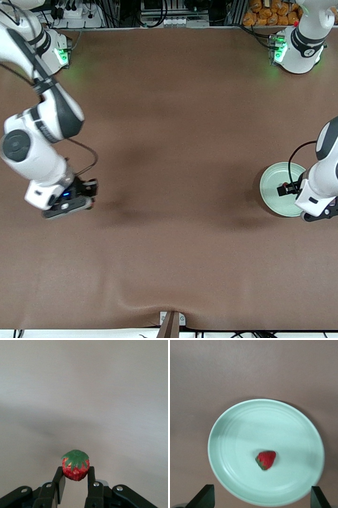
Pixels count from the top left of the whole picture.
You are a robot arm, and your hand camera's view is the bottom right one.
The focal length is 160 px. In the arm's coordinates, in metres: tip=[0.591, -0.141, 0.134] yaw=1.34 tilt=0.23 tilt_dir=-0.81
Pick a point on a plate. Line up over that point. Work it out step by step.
Plate: pixel (233, 439)
Where the gripper would land: (276, 446)
Error right in the image: about -0.080 m
Error up in the image: about 0.011 m
Image right, in the arm's axes = (cos(yaw), sin(yaw)) = (cos(1.34), sin(1.34)) = (0.229, 0.973)
Image up, in the arm's axes = (-sin(yaw), cos(yaw)) = (-0.973, 0.229)
Move = error right * image right + error up * image up = -0.080 * (0.229, 0.973) + 0.011 * (-0.973, 0.229) = (-0.029, -0.075) m
Goal = tip + move = (0.591, -0.141) + (-0.029, -0.075) = (0.562, -0.216) m
Length of the move = sqrt((-0.029)^2 + (-0.075)^2) = 0.080 m
Lined up before the move (within 0.02 m)? 0.080 >= 0.02, so no
